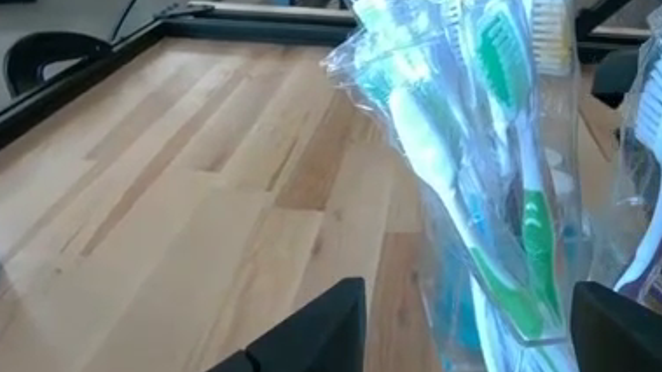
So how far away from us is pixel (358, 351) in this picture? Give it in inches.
3.7

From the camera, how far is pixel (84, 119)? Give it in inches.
20.0

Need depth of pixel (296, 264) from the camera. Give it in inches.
13.2

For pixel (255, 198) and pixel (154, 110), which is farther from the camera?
pixel (154, 110)

